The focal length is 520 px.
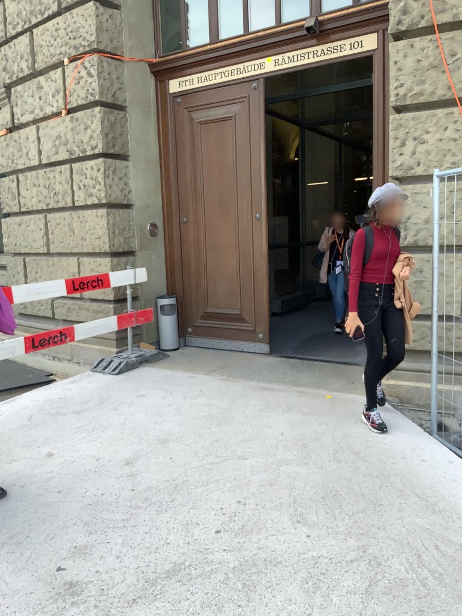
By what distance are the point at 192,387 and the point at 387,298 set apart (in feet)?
6.20

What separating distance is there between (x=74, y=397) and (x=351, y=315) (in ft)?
7.92

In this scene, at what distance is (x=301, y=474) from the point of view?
2967 millimetres

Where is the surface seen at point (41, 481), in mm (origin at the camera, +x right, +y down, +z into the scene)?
(-1117, 1024, 3018)

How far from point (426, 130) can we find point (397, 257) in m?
1.00

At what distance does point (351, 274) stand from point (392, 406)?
112 centimetres

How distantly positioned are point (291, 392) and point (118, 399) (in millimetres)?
1434

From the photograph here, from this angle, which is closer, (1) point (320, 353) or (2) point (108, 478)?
(2) point (108, 478)

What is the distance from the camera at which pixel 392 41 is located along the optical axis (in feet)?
12.1

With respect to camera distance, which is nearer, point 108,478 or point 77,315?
point 108,478

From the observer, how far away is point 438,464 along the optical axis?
3.02 metres

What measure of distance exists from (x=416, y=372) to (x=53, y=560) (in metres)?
2.87

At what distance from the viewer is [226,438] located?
3.48 metres

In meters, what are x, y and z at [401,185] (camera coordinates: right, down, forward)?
(1.24, -0.88, 3.78)

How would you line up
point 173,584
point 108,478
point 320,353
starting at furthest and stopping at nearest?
point 320,353 > point 108,478 > point 173,584

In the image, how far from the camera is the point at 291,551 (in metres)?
2.30

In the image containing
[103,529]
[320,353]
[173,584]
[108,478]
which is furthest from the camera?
[320,353]

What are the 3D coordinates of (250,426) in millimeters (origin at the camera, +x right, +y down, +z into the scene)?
(130, 849, 3660)

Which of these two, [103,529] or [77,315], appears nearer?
[103,529]

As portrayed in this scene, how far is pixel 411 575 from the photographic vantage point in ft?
6.98

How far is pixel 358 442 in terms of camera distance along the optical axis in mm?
3320

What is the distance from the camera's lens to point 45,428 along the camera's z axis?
3.75 m

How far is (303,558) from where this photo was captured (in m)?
2.25
